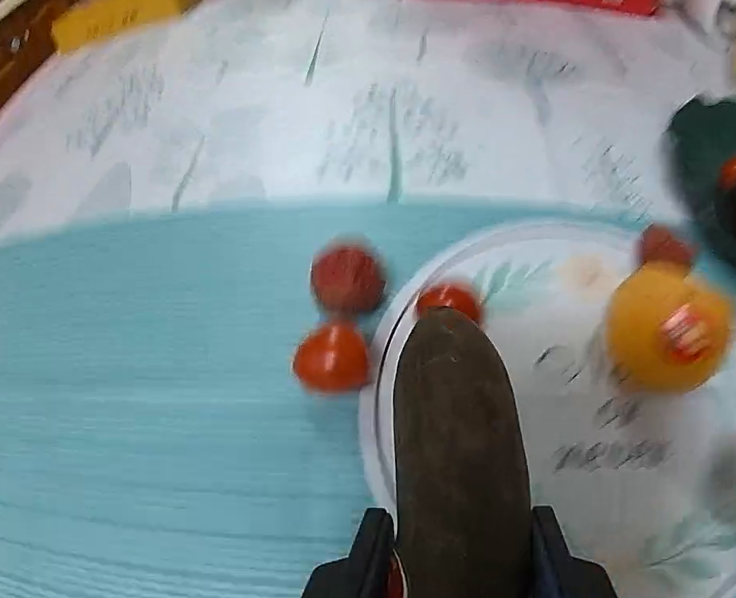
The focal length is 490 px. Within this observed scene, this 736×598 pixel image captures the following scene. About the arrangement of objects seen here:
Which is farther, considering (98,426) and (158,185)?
(158,185)

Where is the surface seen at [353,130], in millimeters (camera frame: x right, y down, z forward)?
(-12, -104, 289)

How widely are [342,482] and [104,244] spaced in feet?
0.64

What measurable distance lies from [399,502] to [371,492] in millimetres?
69

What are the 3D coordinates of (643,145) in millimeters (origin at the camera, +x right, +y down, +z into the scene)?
(175, -112, 280)

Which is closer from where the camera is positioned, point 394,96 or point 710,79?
point 394,96

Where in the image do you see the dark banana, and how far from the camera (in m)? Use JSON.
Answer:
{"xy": [453, 498], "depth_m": 0.096}

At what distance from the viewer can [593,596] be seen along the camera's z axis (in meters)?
0.07

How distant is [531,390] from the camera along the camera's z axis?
18.7 centimetres

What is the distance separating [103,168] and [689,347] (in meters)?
0.35

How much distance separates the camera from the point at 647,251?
20.3 centimetres

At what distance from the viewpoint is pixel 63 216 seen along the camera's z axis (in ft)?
0.91

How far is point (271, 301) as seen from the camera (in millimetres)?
221

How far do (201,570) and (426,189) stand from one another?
0.682 ft

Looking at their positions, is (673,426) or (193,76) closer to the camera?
(673,426)

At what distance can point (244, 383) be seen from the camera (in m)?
0.20

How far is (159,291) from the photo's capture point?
0.23 meters

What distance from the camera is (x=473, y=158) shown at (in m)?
0.27
